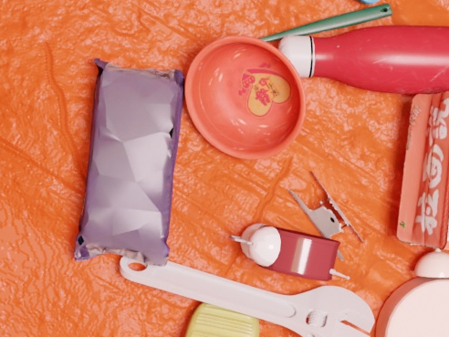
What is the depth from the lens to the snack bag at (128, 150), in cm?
85.3
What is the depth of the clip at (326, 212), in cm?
90.6
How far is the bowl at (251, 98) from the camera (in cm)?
86.4
